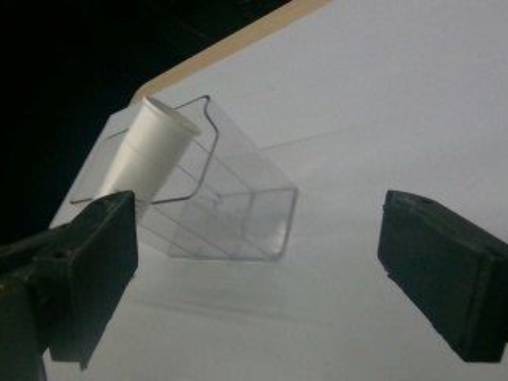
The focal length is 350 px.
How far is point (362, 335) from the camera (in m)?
0.175
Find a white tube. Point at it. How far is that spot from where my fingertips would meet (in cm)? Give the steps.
Where the fingertips would meet: at (253, 210), depth: about 11.2 cm
White tube: at (162, 130), depth: about 12.9 cm
Forward = object depth - fingertip depth = 12.9 - 11.2 = 1.7 cm
Right of the fingertips: about -3.3 cm
Down from the fingertips: about -2.9 cm
Total distance = sqrt(forward^2 + right^2 + down^2) = sqrt(1.7^2 + (-3.3)^2 + (-2.9)^2) = 4.7 cm
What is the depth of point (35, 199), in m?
1.184
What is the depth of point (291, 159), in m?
0.276
